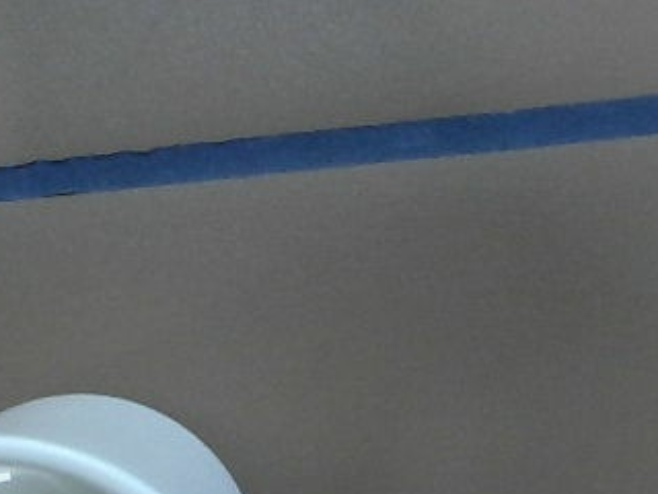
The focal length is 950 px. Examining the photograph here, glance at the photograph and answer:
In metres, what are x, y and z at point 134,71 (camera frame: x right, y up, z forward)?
(-0.049, 0.045, 0.237)

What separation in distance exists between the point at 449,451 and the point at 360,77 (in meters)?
0.096

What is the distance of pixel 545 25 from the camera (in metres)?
0.245

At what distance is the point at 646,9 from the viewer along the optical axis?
0.247 metres

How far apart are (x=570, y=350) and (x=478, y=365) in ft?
0.076

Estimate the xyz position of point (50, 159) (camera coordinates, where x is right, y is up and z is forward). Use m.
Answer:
(-0.071, 0.022, 0.235)

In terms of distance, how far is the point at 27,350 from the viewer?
234mm

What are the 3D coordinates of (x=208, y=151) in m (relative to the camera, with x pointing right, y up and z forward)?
(-0.030, 0.024, 0.238)

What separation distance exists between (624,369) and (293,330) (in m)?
0.082

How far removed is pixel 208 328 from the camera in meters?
0.237

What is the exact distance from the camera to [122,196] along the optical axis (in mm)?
236

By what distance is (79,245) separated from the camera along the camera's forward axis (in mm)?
235

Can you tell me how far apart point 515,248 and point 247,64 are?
3.20 inches

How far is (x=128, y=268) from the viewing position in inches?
9.29

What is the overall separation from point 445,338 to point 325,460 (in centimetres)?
4.2

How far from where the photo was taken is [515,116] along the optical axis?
24.4cm

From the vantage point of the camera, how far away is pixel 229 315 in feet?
0.780

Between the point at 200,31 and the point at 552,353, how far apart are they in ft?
0.391
